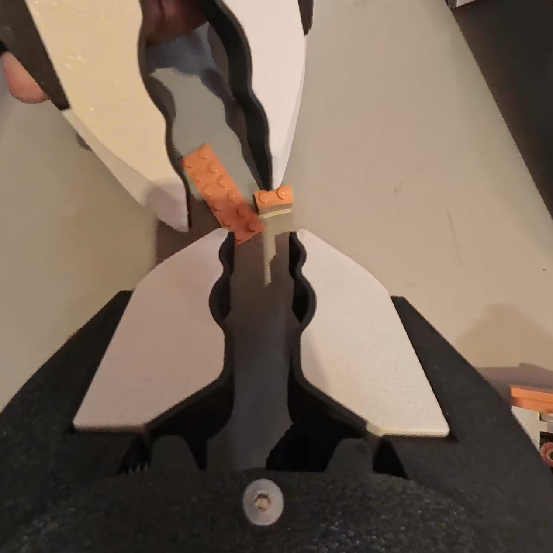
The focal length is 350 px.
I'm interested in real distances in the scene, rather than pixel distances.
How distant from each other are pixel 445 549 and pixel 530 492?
0.021 meters

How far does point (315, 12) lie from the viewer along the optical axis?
6.70 inches

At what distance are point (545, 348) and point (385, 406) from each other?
0.130 meters

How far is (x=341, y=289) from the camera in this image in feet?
0.323

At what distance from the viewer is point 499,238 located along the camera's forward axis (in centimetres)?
16.3

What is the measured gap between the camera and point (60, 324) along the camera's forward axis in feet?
0.493

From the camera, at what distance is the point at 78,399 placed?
0.220 feet

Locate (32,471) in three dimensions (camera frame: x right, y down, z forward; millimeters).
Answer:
(-39, 31, 57)

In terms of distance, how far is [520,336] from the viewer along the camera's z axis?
159 millimetres

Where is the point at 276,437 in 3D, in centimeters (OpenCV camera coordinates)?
(0.0, 6.6, 15.0)

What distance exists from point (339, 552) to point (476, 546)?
0.72 inches

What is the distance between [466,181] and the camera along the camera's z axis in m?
0.165

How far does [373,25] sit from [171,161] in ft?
0.443

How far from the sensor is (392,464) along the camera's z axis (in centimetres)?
6.4

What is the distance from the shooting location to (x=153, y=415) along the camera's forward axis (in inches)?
2.57

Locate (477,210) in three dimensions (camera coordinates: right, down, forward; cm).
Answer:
(9.2, -3.1, 16.4)

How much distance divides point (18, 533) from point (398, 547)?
52mm

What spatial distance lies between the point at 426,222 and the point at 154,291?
0.126 metres
